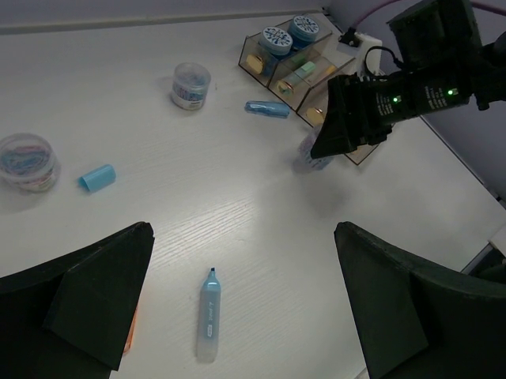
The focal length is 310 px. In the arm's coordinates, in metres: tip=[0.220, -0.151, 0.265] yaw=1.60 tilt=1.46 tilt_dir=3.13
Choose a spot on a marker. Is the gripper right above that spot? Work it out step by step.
Marker: pixel (209, 324)
Where the gripper would land: (185, 322)
Error right in the image ≈ 0.026 m
Error up in the image ≈ -0.002 m
Image right, in the arm's axes = (cos(yaw), sin(yaw)) = (cos(1.60), sin(1.60)) = (-0.029, 1.000)
Image up, in the arm's axes = (-sin(yaw), cos(yaw)) = (-1.000, -0.029)
Move = error right × image right + error up × image up = 0.026 × (-0.029, 1.000) + (-0.002) × (-1.000, -0.029) = (0.001, 0.026) m
Goal = tip + move = (0.220, -0.151) + (0.001, 0.026) = (0.221, -0.125) m
Length of the move = √(0.001² + 0.026²) = 0.026 m
Lined up (within 0.02 m)? 0.026 ≥ 0.02, so no
